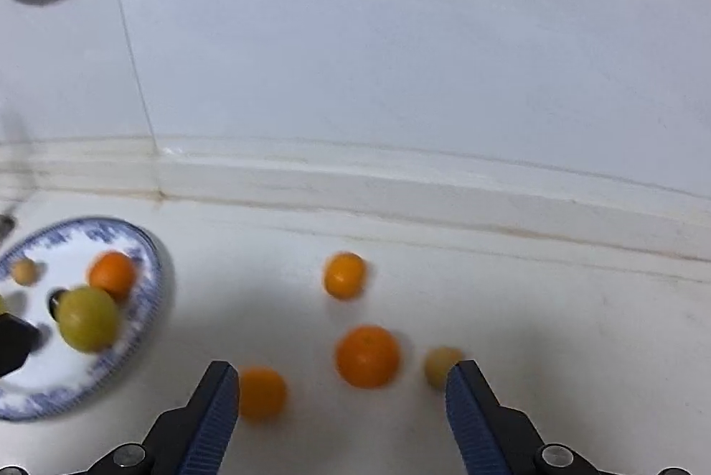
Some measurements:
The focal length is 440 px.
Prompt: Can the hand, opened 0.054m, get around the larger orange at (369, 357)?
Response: yes

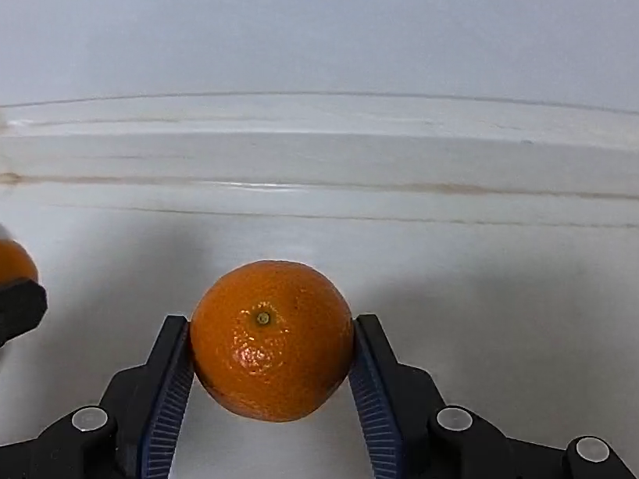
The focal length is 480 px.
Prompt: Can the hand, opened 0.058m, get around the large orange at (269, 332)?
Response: yes

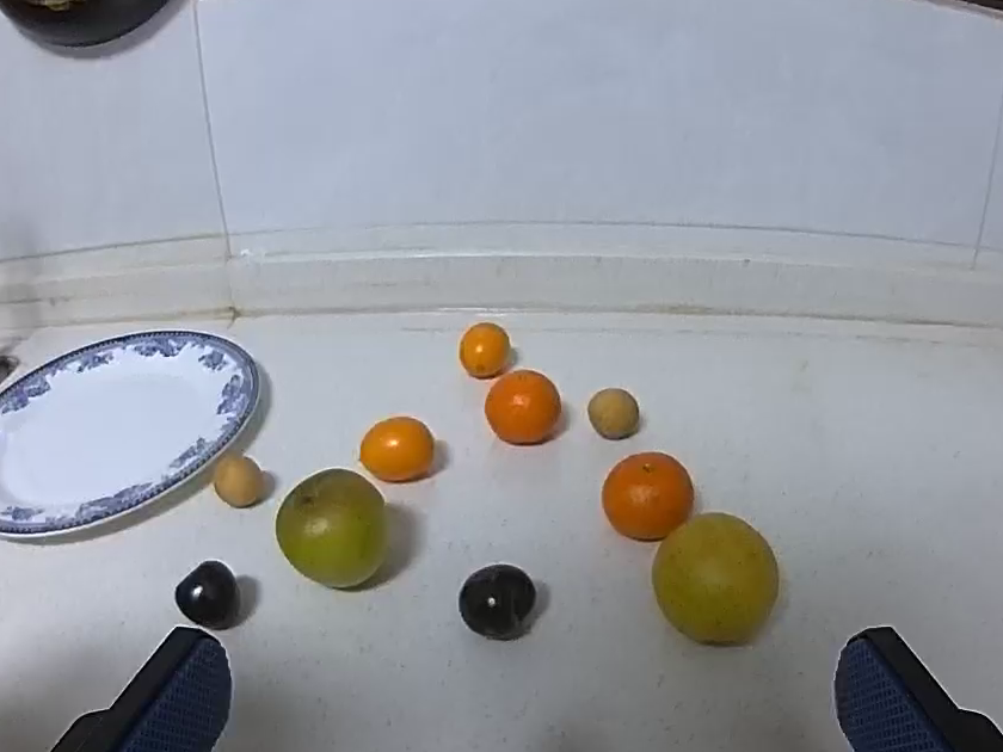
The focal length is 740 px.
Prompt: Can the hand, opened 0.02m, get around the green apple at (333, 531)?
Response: no

